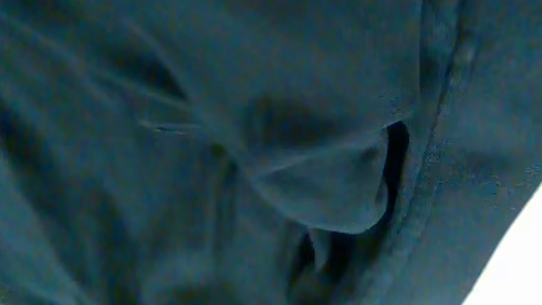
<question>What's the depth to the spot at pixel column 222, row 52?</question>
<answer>~195 mm</answer>
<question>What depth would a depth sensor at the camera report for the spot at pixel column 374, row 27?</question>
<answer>~169 mm</answer>
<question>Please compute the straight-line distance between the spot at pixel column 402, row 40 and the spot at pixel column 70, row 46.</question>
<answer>~166 mm</answer>
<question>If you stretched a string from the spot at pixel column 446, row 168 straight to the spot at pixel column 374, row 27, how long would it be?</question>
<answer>~65 mm</answer>
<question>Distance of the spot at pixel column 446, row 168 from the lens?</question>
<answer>~190 mm</answer>
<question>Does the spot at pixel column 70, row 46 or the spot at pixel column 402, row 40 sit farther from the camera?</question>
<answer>The spot at pixel column 70, row 46</answer>
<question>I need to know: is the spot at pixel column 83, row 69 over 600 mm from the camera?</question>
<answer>No</answer>
